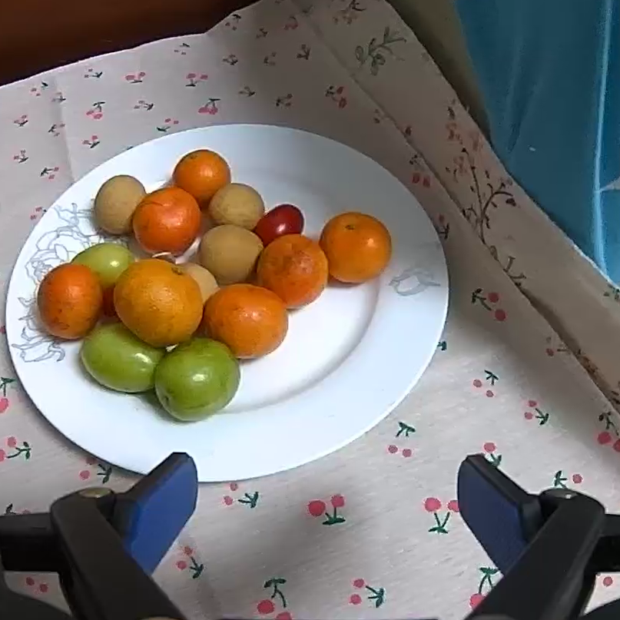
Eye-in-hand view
Q1. From a fixed spot the same distance from both, which of the white plate @ (356, 349) or the green fruit @ (199, 372) would need less zoom to fill the frame?
A1. the white plate

Q2. When carrying the green fruit @ (199, 372) past obstacles, does the arm need more clearance than with the white plate @ (356, 349)?
A2. no

